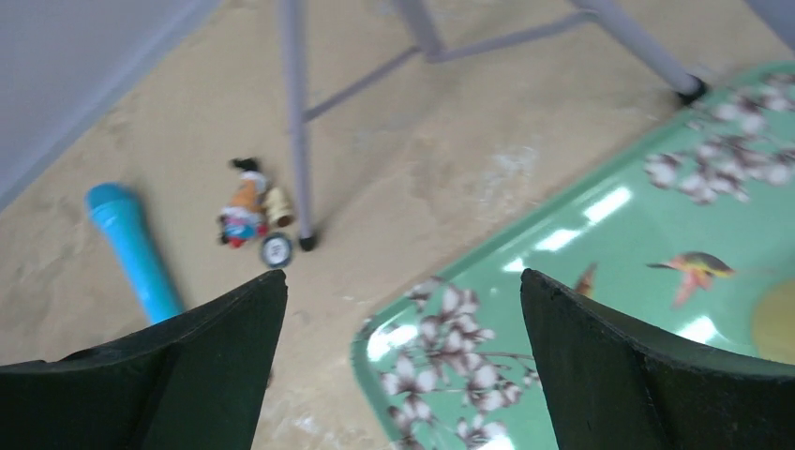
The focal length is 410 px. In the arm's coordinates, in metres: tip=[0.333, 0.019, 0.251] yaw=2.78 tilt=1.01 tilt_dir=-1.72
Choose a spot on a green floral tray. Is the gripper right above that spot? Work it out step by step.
Green floral tray: pixel (680, 210)
Where the gripper would land: (486, 299)
Gap right in the picture ≈ 0.157 m
Gap up in the picture ≈ 0.070 m
Picture right, in the arm's axes = (cos(yaw), sin(yaw)) = (cos(2.78), sin(2.78)) = (-0.935, 0.354)
Picture up, in the arm's axes = (-sin(yaw), cos(yaw)) = (-0.354, -0.935)
Move = gap right × picture right + gap up × picture up = 0.157 × (-0.935, 0.354) + 0.070 × (-0.354, -0.935) = (-0.172, -0.010) m
Goal = tip + move = (0.333, 0.019) + (-0.172, -0.010) = (0.161, 0.009) m
Distance to move = √((-0.172)² + (-0.010)²) = 0.172 m
Lined up (within 0.02 m)? 0.172 ≥ 0.02, so no
